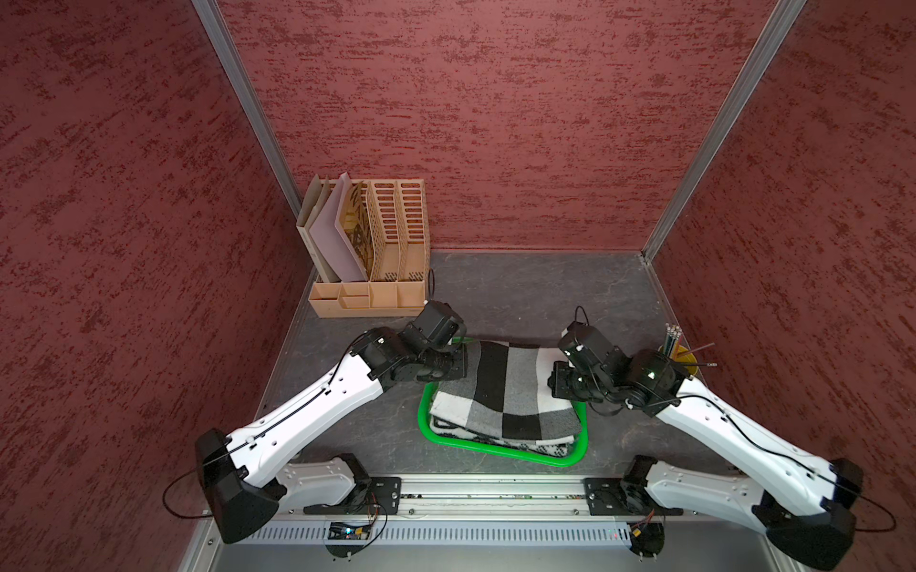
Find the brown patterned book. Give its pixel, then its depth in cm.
(355, 219), 102.6 cm
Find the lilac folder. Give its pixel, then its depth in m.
(338, 256), 0.970 m
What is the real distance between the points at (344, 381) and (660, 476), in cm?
58.3
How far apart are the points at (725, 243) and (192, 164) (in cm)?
126.3
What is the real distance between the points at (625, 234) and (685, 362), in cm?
50.9
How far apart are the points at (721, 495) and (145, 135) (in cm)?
110.8
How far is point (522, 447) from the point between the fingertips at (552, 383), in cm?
16.0
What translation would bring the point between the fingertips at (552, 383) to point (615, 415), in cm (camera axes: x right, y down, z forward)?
7.1, 1.2, -14.8
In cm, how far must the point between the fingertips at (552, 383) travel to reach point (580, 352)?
21.6
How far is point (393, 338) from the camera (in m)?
0.506
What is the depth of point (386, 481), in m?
0.770
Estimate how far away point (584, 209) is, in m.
1.132
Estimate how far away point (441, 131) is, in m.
0.927
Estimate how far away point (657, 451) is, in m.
0.826
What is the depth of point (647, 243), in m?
1.238
